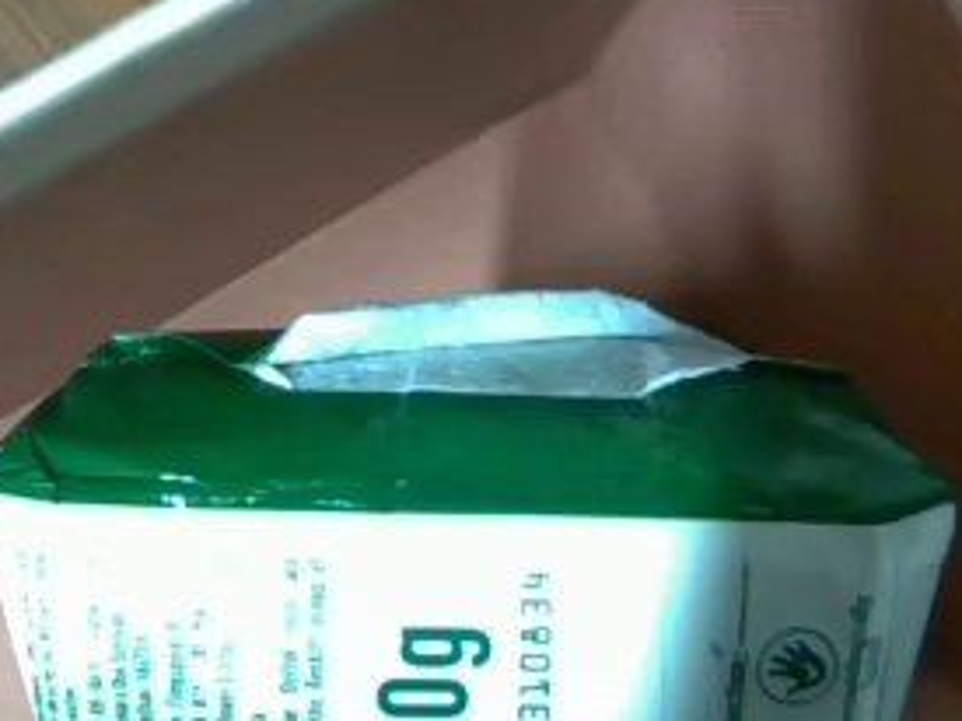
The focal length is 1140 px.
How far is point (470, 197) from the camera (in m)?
0.152
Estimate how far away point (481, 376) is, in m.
0.071
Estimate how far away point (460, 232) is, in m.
0.152
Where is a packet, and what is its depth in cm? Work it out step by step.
Position in the image: (467, 561)
Endpoints: (19, 652), (914, 652)
Size in the image = 914 - 19 = 895 px
True size ≈ 4.8 cm
Depth = focal length × true size / size in the image = 1140 × 4.8 / 895 = 6.1 cm
